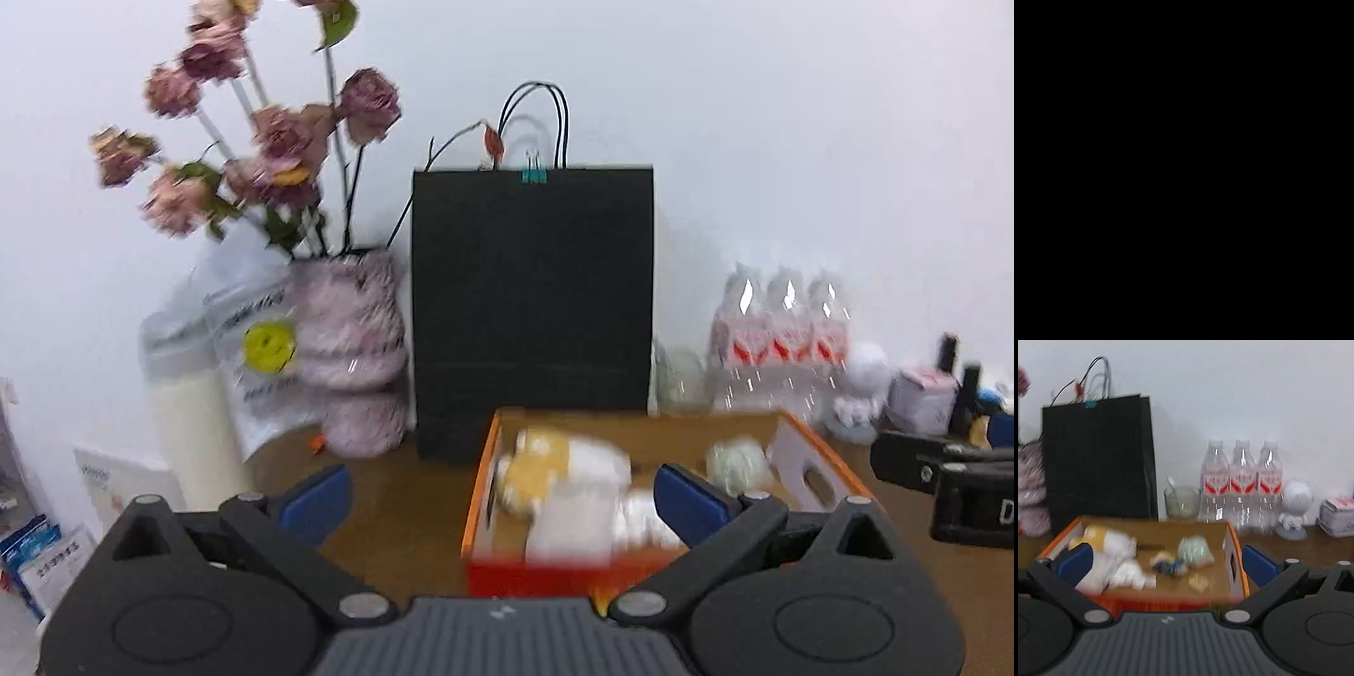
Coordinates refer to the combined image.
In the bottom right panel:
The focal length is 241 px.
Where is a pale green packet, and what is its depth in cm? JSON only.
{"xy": [1195, 548], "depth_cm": 42.9}
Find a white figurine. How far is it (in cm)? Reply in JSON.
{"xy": [1296, 508], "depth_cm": 50.3}
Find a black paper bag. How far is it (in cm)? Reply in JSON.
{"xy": [1100, 457], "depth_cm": 48.5}
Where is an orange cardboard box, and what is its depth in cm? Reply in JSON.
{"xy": [1061, 536], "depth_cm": 43.3}
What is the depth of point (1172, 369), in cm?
50.6
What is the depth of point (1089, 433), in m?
0.477
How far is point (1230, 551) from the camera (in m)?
0.426
